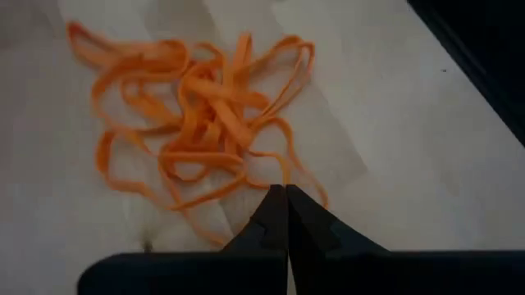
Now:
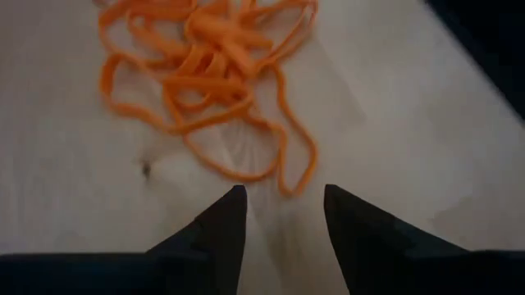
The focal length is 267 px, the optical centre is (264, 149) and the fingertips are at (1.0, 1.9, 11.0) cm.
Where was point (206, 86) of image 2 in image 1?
[202, 158]
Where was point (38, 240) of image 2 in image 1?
out of view
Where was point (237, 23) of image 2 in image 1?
[232, 79]
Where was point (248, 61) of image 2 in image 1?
[242, 131]
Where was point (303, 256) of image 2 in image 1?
out of view
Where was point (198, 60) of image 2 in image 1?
[193, 130]
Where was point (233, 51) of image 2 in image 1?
[226, 122]
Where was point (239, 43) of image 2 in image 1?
[233, 110]
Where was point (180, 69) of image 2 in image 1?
[176, 139]
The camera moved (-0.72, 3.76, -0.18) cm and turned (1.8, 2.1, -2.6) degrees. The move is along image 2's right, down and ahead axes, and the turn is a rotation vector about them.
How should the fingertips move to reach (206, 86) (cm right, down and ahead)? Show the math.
Same point in image 1: (202, 158)
Lens distortion: small
Corrected for the turn = (202, 158) rotated by (-1.8, -2.1, 2.6) degrees = (191, 163)
Disparity in y = 163 − 86 = 77 px
Pixels from centre = 163 − 149 = 14 px
Depth = (focal length × move down − pixels from centre × move ahead) / disparity = (267 × 3.76 − 14 × (-0.18)) / 77 = (1003.92 − (-2.52)) / 77 = 1006.44 / 77 = 13.1 cm
Right of the camera = (x − centre x) × depth / focal length = (206 − 264) × 13.1 / 267 = -2.8 cm
Down from the camera = (y − centre y) × depth / focal length = (86 − 149) × 13.1 / 267 = -3.1 cm
Offset = (right, down, depth) − fingertips = (-2.8, -3.1, 13.1) − (1.0, 1.9, 11.0) = (-3.8, -5.0, 2.1) cm
Between the fingers? no
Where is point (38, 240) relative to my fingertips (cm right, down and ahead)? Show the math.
Same point in image 1: out of view, so can't triangulate
Estimated depth ≈ 10.1 cm
Right of the camera ≈ -8.7 cm
Down from the camera ≈ 3.5 cm
Offset = (right, down, depth) − fingertips = (-8.7, 3.5, 10.1) − (1.0, 1.9, 11.0) = (-9.7, 1.6, -0.9) cm
Between the fingers? no
